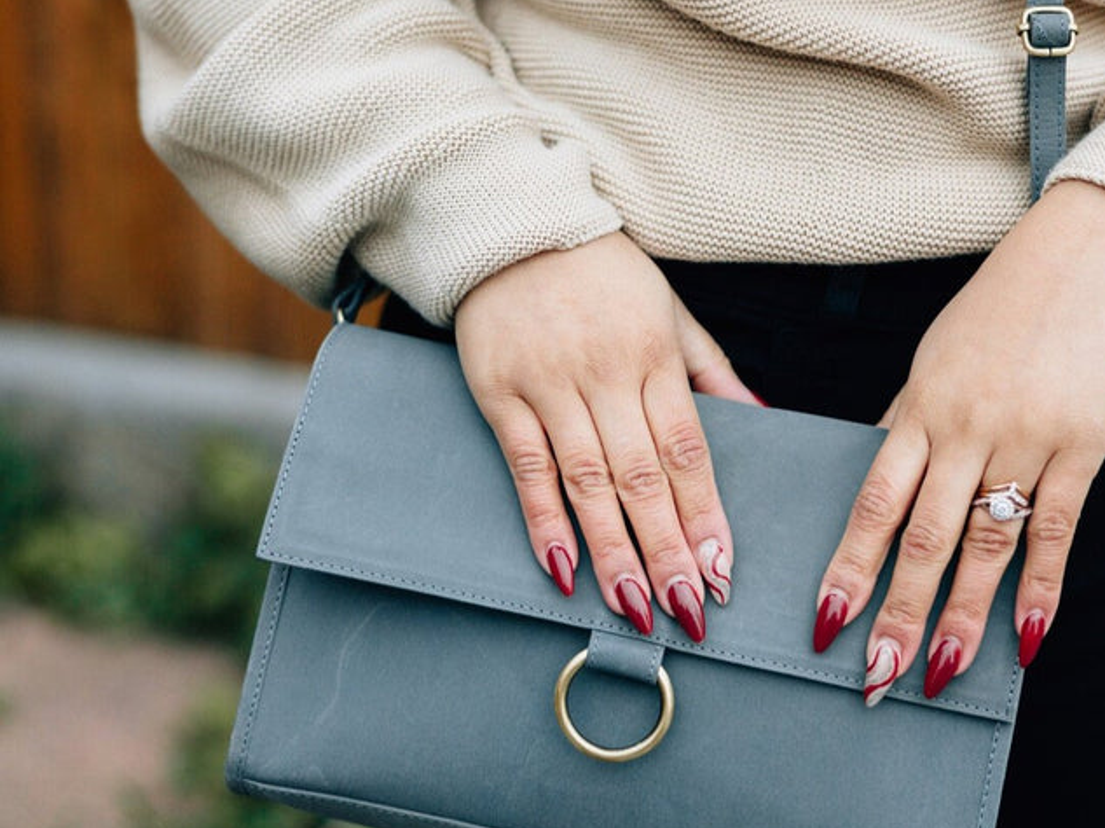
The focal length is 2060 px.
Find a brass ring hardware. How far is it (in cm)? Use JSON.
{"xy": [599, 748], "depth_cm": 66.6}
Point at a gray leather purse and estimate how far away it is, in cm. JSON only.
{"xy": [597, 701], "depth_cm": 67.1}
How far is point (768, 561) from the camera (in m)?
0.67
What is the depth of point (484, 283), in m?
0.67
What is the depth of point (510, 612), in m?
0.67
